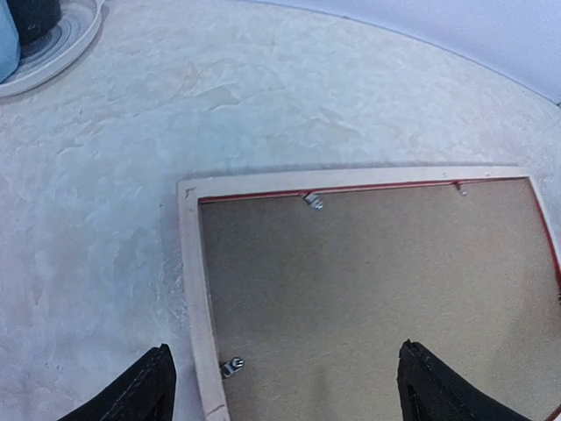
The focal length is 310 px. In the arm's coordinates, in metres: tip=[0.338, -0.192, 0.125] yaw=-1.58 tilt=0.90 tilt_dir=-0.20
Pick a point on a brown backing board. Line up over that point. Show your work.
Brown backing board: at (320, 293)
Where the gripper would land: (247, 353)
Error right in the picture ≈ 0.052 m
Error up in the picture ≈ 0.041 m
Picture right, in the arm's axes = (cos(yaw), sin(yaw)) = (cos(-1.58), sin(-1.58)) = (-0.009, -1.000)
Picture up, in the arm's axes = (-sin(yaw), cos(yaw)) = (1.000, -0.009)
Move = error right · picture right + error up · picture up = 0.052 · (-0.009, -1.000) + 0.041 · (1.000, -0.009) = (0.041, -0.052) m
New position = tip + move = (0.338, -0.192) + (0.041, -0.052) = (0.379, -0.244) m
Length of the move = √(0.041² + (-0.052)²) = 0.066 m
Lined up already (within 0.02 m)? 0.066 ≥ 0.02, so no
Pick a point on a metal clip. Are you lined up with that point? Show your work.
Metal clip: at (229, 368)
Where the gripper would land: (247, 353)
Error right in the picture ≈ -0.013 m
Error up in the picture ≈ -0.011 m
Picture right, in the arm's axes = (cos(yaw), sin(yaw)) = (cos(-1.58), sin(-1.58)) = (-0.009, -1.000)
Picture up, in the arm's axes = (-sin(yaw), cos(yaw)) = (1.000, -0.009)
Move = error right · picture right + error up · picture up = -0.013 · (-0.009, -1.000) + (-0.011) · (1.000, -0.009) = (-0.011, 0.013) m
New position = tip + move = (0.338, -0.192) + (-0.011, 0.013) = (0.327, -0.179) m
Length of the move = √((-0.011)² + 0.013²) = 0.017 m
Lined up (within 0.02 m)? 0.017 < 0.02, so yes
